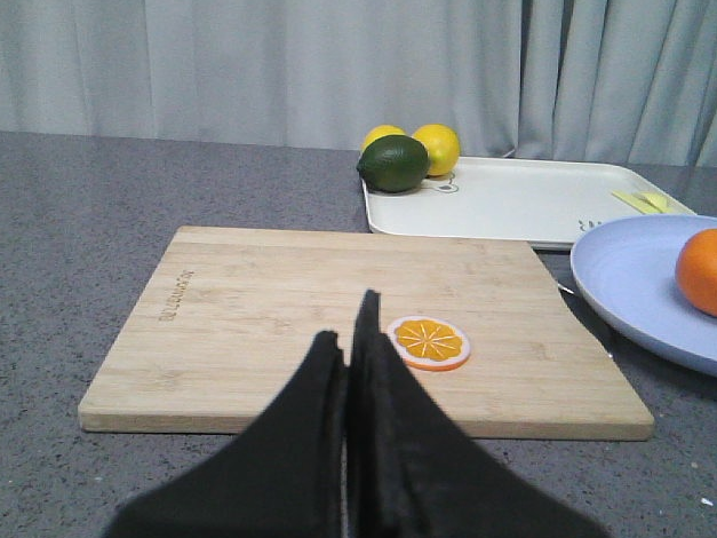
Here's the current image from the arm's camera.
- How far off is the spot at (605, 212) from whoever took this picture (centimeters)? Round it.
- 67 cm
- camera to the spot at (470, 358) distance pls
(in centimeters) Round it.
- 38 cm
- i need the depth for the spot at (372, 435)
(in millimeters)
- 87 mm
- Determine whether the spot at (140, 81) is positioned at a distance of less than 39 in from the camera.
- yes
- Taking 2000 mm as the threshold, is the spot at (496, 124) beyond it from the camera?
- no
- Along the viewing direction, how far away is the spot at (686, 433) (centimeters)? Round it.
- 35 cm
